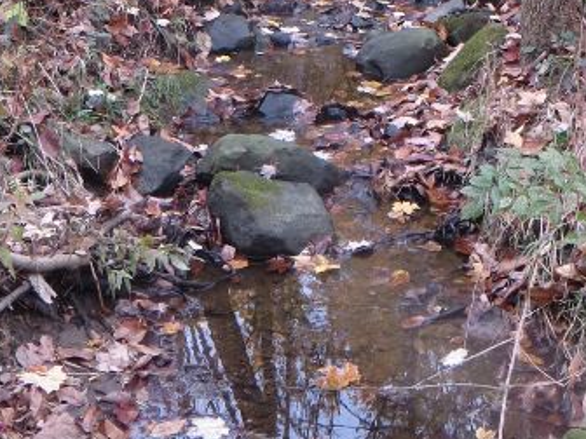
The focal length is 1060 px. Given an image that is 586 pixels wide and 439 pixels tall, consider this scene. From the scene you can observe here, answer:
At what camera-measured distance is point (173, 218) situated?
5.86m

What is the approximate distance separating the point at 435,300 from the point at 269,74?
3355 mm

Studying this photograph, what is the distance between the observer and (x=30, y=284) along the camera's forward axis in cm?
482

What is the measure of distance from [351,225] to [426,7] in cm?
395

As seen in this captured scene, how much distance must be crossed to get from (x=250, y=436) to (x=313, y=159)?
2329 millimetres

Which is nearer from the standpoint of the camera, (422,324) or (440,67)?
(422,324)

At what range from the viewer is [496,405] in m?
4.42

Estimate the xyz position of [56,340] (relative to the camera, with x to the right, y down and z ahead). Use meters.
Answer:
(-1.03, 0.52, 4.82)

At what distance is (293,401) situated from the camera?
4572 mm

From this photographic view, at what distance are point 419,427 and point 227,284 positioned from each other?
146cm

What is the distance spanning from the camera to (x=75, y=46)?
272 inches

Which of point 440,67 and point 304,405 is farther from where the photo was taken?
point 440,67

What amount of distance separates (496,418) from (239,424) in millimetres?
1048

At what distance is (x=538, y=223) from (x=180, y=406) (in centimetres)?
195

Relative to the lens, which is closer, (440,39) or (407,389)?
(407,389)

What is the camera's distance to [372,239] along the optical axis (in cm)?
577

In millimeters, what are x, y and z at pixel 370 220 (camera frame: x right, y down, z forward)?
(440, 4, 5966)

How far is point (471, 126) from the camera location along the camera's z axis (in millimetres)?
6204

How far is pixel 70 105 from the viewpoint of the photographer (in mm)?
6493

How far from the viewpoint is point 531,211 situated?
488 centimetres

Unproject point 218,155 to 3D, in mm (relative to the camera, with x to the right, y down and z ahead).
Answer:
(-436, -381, 6315)
